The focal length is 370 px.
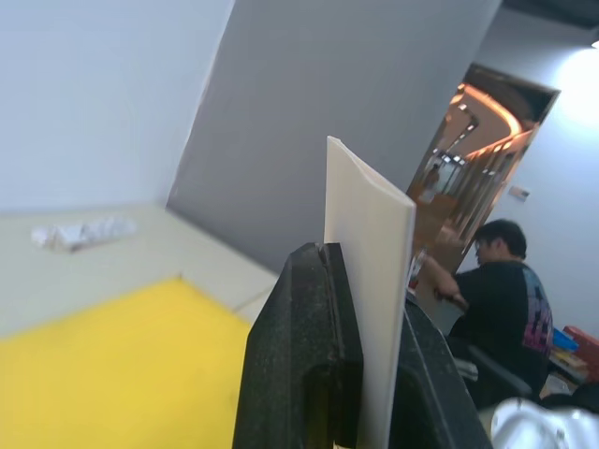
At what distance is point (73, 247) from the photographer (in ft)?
1.98

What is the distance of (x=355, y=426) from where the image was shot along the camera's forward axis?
2.46 inches

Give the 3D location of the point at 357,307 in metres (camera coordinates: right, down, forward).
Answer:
(0.010, 0.014, 0.064)

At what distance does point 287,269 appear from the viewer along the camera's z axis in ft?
0.25

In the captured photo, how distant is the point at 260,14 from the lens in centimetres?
83.0

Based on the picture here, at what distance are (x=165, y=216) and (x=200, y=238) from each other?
0.12 m

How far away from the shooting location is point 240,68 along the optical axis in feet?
2.82

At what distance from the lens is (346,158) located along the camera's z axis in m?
0.07

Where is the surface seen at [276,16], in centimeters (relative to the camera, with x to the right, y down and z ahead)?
(-5.6, -47.2, 82.1)

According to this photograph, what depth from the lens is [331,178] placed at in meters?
0.08

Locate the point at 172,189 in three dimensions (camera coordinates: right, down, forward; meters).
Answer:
(-0.338, -0.096, 0.966)

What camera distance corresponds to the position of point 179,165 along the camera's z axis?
0.95 m

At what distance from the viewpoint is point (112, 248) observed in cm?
65.0
